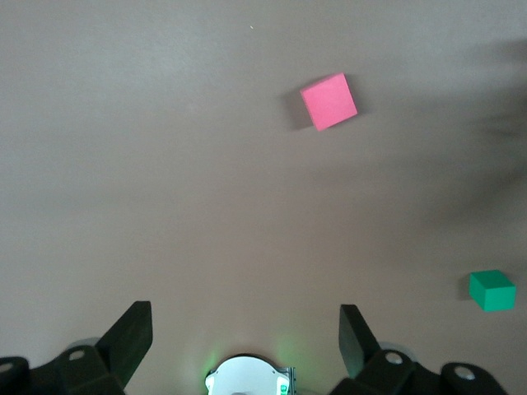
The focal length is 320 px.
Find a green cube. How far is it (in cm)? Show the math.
Position in the image: (491, 288)
Edges: (490, 271), (494, 310)
Span in the image = √((494 - 490)² + (310 - 271)²) = 39 px
Actual span ≈ 6.9 cm
Depth = focal length · actual span / span in the image = 320 · 6.9 / 39 = 56.6 cm
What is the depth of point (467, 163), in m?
0.519
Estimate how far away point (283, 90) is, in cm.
49.1
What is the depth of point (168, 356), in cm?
71.1
